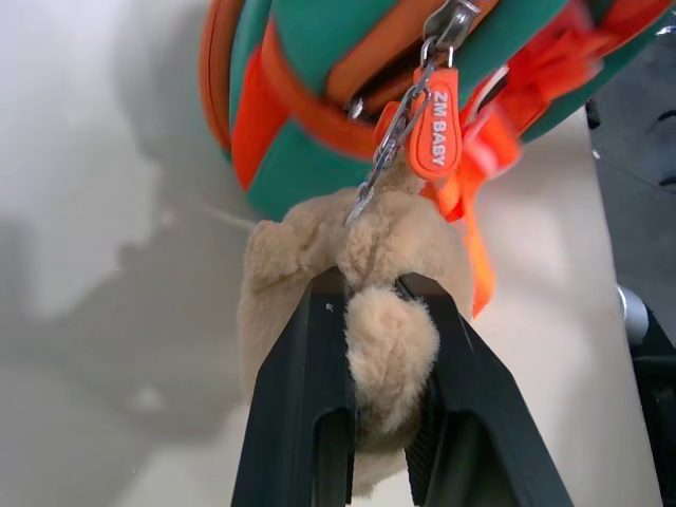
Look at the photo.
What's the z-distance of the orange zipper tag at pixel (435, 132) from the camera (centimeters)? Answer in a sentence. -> The orange zipper tag at pixel (435, 132) sits 9.0 centimeters from the camera.
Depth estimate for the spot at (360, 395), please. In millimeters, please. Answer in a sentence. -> Looking through the camera, the spot at (360, 395) is about 63 millimeters away.
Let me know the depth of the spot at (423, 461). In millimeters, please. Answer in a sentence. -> The z-distance from the camera to the spot at (423, 461) is 66 millimeters.
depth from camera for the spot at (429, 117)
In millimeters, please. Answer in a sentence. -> The camera sees the spot at (429, 117) at a depth of 91 millimeters.
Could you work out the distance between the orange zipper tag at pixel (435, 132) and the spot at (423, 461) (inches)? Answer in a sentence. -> Taking depth into account, the orange zipper tag at pixel (435, 132) and the spot at (423, 461) are 2.6 inches apart.
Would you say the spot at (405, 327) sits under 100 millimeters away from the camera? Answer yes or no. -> Yes
